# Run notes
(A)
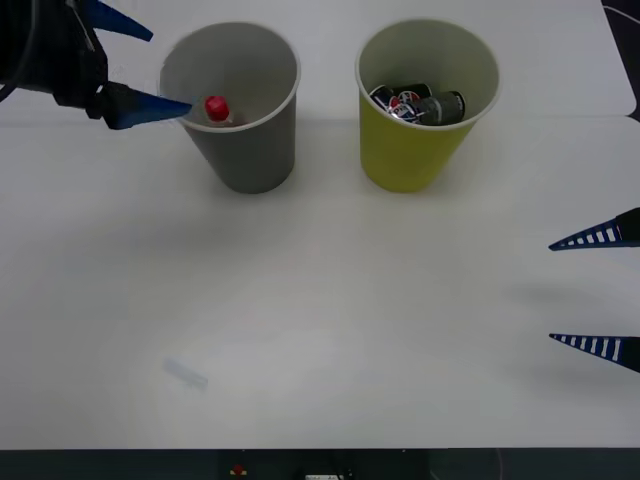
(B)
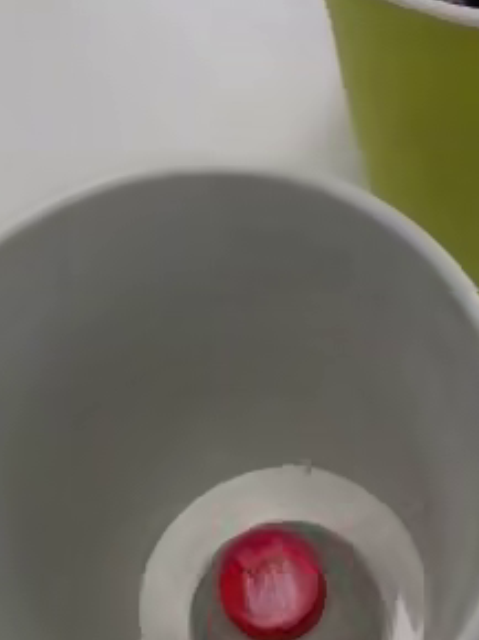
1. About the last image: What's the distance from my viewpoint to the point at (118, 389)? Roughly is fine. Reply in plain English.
The camera is 38 centimetres from the point at (118, 389).
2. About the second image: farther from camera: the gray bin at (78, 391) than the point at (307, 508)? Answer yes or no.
No.
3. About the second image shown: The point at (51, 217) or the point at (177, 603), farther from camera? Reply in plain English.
The point at (177, 603), it's more distant.
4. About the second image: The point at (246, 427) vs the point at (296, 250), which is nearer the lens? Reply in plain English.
The point at (296, 250) is the nearer one.
